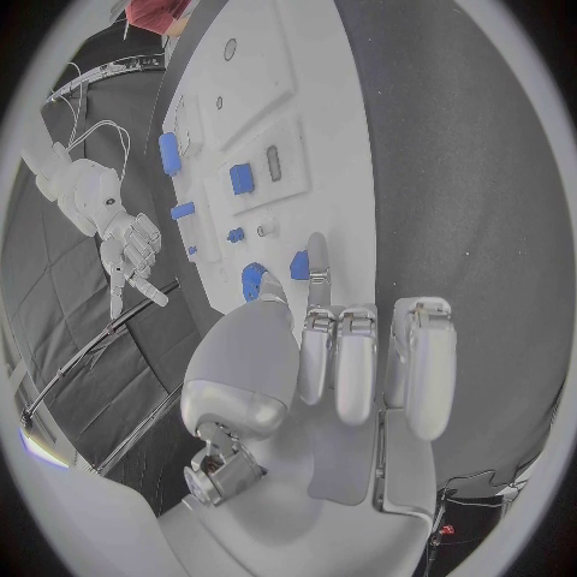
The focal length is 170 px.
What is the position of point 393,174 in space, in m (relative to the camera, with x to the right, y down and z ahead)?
(0.070, -0.061, 0.087)

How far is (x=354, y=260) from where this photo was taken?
12.5cm

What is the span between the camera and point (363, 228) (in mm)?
110

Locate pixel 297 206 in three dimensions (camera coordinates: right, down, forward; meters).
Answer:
(0.007, -0.058, 0.138)

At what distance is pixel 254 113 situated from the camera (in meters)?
0.11

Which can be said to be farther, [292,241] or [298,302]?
[298,302]

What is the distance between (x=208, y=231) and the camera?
0.769 feet

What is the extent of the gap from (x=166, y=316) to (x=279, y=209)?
1.14 m

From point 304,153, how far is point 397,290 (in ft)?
0.37

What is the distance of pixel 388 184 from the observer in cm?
9.1

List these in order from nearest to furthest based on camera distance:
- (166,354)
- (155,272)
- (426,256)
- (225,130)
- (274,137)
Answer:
1. (426,256)
2. (274,137)
3. (225,130)
4. (155,272)
5. (166,354)

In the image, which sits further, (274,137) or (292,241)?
(292,241)

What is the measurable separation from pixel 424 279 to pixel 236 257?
0.750 ft

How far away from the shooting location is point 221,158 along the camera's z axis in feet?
0.55

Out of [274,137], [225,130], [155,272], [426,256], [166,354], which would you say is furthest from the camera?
[166,354]

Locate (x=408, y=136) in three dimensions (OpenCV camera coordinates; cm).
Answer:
(7.5, -7.7, 7.1)

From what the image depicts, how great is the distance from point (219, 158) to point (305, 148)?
126 mm

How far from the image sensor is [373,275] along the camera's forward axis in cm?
11.9

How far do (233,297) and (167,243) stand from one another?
1.488 ft

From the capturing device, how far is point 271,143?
11.8 centimetres

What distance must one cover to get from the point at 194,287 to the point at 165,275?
52.9 cm

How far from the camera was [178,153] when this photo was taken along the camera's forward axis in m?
0.22
